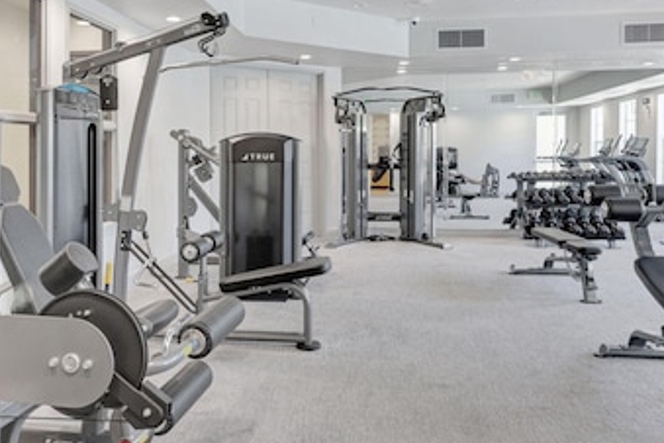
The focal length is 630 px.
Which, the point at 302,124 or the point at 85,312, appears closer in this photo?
the point at 85,312

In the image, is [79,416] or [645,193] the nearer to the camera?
[79,416]

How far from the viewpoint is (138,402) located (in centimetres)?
157

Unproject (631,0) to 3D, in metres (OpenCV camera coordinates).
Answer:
(3.29, -2.44, 6.95)

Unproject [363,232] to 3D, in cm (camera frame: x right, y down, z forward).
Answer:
(39, 12, 826)

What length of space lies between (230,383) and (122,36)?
139 inches

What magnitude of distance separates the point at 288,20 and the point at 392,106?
316 centimetres

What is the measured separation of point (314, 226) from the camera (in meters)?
8.64

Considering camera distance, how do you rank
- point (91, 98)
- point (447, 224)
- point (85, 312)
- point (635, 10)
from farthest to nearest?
point (447, 224), point (635, 10), point (91, 98), point (85, 312)

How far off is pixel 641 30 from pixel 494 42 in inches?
66.1

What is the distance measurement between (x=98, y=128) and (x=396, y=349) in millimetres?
2081

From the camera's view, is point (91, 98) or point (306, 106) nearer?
point (91, 98)

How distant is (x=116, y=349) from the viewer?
1.57 m

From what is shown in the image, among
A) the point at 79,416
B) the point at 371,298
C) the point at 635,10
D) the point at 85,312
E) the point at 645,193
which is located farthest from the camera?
the point at 635,10

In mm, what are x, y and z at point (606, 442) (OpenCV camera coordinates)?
(1074, 860, 2637)

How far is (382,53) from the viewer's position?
758 cm

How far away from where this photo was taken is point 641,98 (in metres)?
9.60

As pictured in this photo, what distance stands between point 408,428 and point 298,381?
2.36ft

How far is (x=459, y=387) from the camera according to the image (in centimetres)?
319

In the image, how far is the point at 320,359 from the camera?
356 centimetres

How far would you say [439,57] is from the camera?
7.97 m

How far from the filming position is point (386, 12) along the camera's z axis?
724 centimetres

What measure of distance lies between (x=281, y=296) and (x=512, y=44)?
15.4ft
